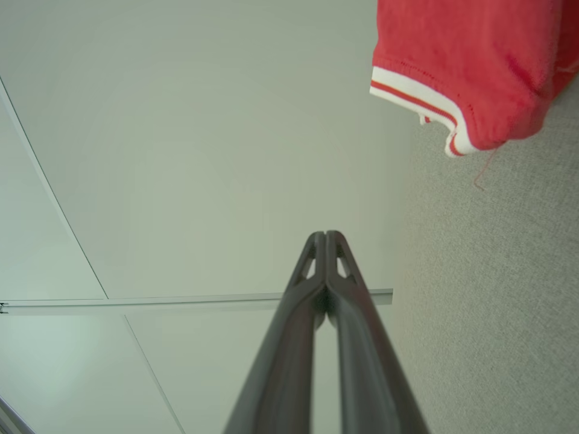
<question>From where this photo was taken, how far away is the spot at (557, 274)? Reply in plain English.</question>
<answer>The image puts the spot at (557, 274) at a depth of 0.133 m.</answer>
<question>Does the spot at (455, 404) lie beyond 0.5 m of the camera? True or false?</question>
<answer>False</answer>
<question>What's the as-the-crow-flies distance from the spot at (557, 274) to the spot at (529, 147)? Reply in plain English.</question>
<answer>As the crow flies, the spot at (557, 274) to the spot at (529, 147) is 0.065 m.</answer>
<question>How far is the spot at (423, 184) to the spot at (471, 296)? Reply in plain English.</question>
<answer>The distance from the spot at (423, 184) to the spot at (471, 296) is 0.107 m.</answer>
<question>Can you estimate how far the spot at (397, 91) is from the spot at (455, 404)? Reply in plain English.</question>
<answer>Going straight from the spot at (455, 404) to the spot at (397, 91) covers 0.267 m.</answer>
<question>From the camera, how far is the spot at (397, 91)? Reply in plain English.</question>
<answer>The range from the camera to the spot at (397, 91) is 0.136 m.</answer>
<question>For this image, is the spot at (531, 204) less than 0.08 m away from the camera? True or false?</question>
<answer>False</answer>
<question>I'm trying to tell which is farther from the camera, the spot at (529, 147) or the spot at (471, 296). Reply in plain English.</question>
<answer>Between the spot at (529, 147) and the spot at (471, 296), the more distant from the lens is the spot at (471, 296).</answer>
